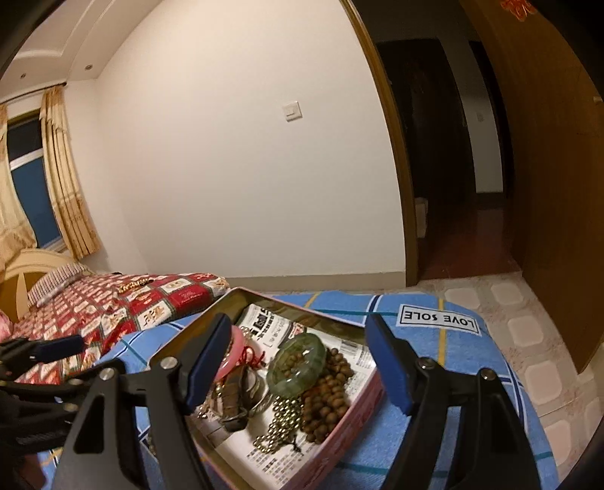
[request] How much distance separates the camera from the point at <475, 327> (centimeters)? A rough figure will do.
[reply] Its depth is about 18 centimetres.
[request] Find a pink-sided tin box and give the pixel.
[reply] <347, 426>
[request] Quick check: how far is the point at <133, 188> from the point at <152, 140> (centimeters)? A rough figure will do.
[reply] About 54 centimetres.
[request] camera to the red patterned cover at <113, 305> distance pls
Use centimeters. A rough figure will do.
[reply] Somewhere near 46 centimetres.
